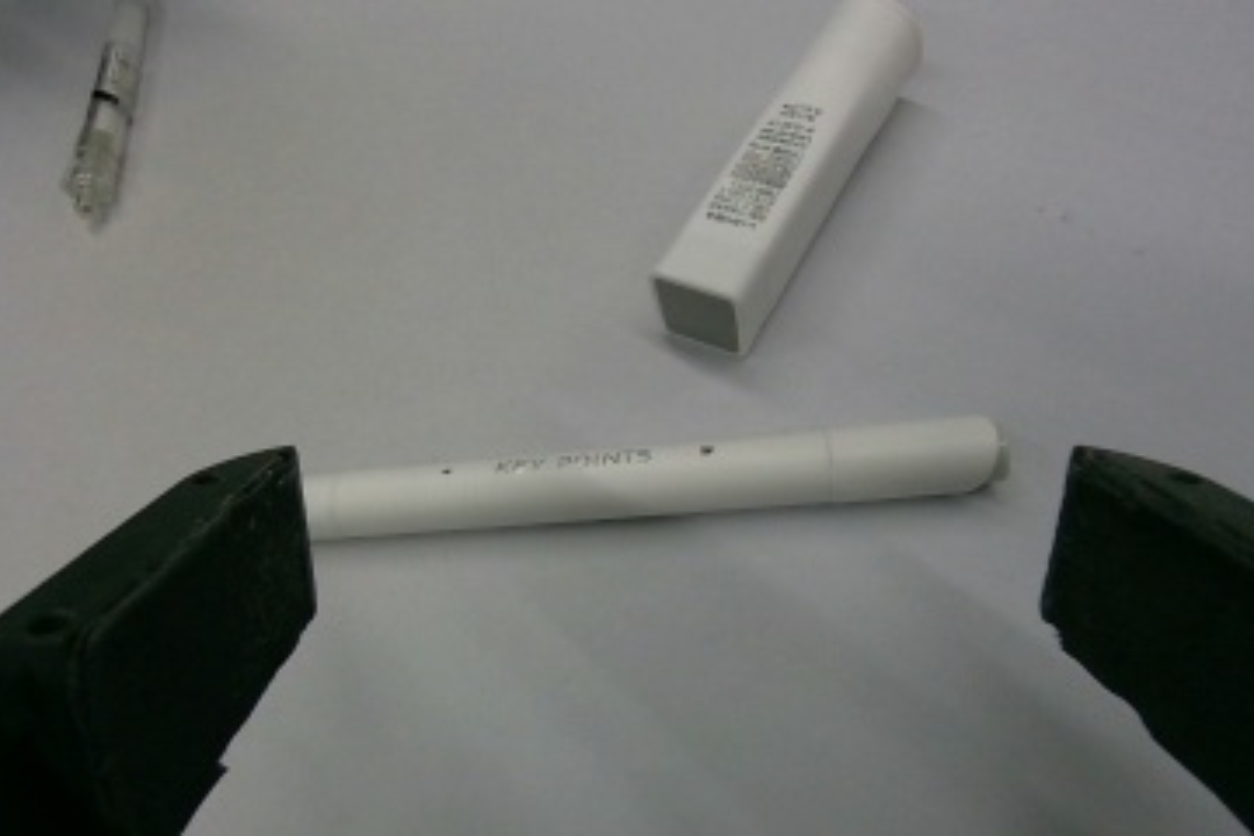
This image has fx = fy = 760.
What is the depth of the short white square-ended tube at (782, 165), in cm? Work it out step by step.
Actual size ~ 2.3 cm
Endpoints: (742, 141), (838, 198)
Apparent size = sqrt((838 - 742)**2 + (198 - 141)**2) = 112 px
Depth = focal length * actual size / apparent size = 760 * 2.3 / 112 = 15.6 cm
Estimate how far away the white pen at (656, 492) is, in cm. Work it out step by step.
Actual size ~ 1.2 cm
Endpoints: (653, 451), (659, 517)
Apparent size = sqrt((659 - 653)**2 + (517 - 451)**2) = 66 px
Depth = focal length * actual size / apparent size = 760 * 1.2 / 66 = 13.8 cm
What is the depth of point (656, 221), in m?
0.179
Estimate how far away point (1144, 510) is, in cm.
7.1
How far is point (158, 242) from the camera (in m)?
0.219
